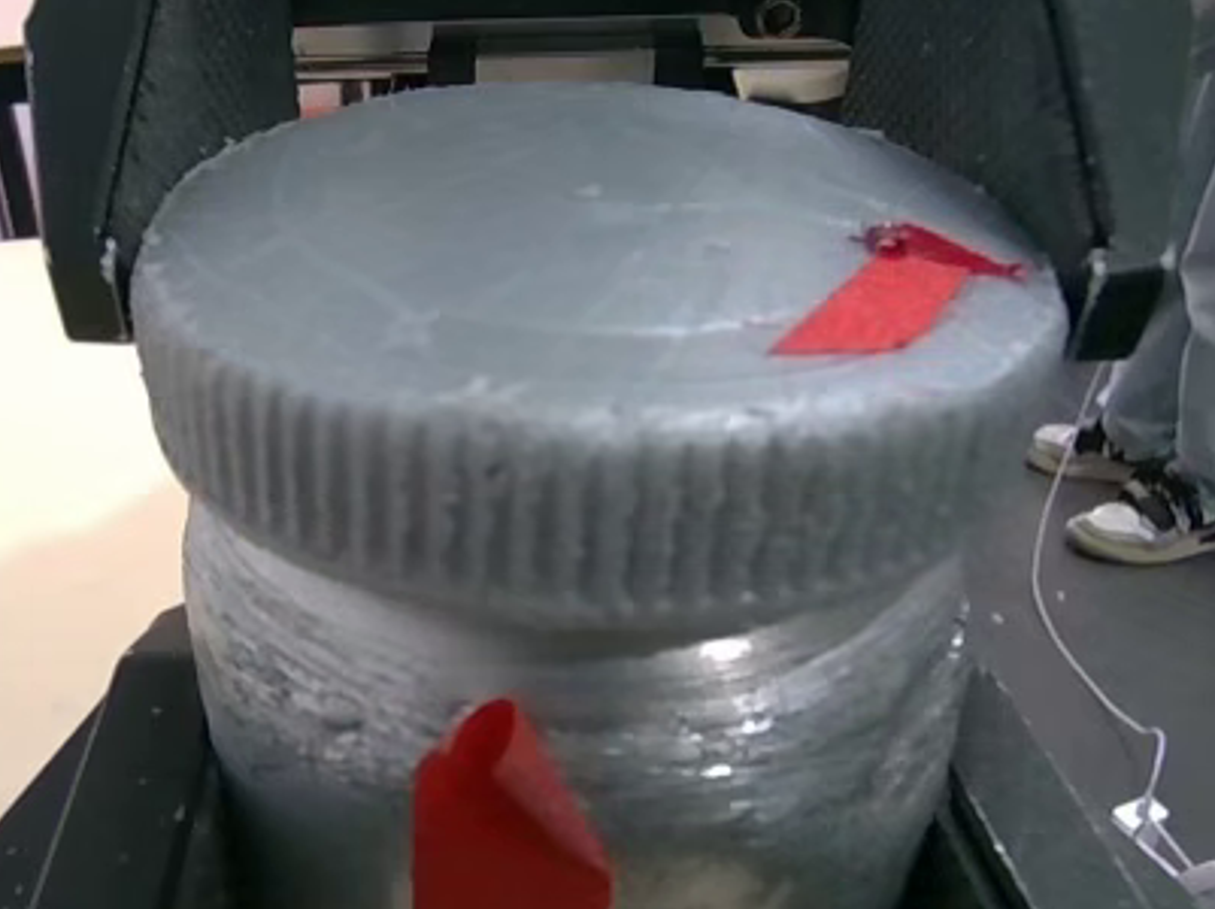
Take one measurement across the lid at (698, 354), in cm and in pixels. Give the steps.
Physical size ≈ 4.4 cm
Endpoints: (143, 354), (1055, 354)
Apparent size = 1055 - 143 = 912 px
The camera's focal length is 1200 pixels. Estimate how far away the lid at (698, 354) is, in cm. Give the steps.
Depth = focal length × physical size / apparent size = 1200 × 4.4 / 912 = 5.8 cm
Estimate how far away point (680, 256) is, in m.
0.061
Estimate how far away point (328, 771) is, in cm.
6.2
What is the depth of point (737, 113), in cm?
7.1
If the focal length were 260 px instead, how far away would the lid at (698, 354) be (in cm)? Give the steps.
Depth = focal length × physical size / apparent size = 260 × 4.4 / 912 = 1.3 cm
